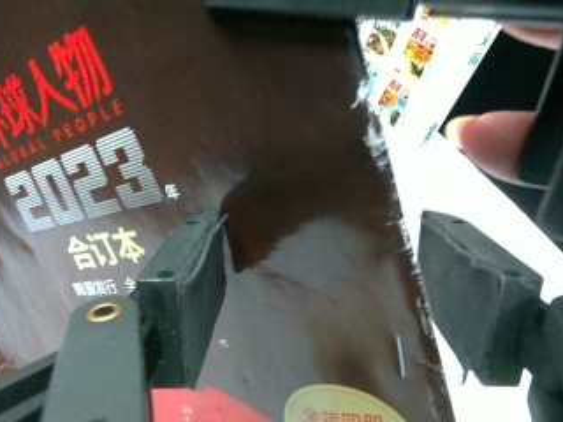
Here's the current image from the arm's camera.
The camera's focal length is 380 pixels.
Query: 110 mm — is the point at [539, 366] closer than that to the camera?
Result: Yes
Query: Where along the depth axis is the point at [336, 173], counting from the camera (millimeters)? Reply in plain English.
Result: The distance between the lens and the point at [336, 173] is 87 mm.
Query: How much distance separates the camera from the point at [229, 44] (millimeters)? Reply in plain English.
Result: The picture puts the point at [229, 44] at a depth of 87 mm.
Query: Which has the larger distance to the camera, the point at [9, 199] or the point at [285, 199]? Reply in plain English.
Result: Comparing the point at [285, 199] and the point at [9, 199], the more distant object is the point at [9, 199].
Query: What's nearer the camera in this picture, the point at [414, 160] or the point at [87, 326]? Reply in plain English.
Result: Depth-wise, of the point at [414, 160] and the point at [87, 326], the nearer is the point at [87, 326].
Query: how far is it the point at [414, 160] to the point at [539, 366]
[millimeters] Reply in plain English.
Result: The point at [414, 160] and the point at [539, 366] are 228 mm apart.
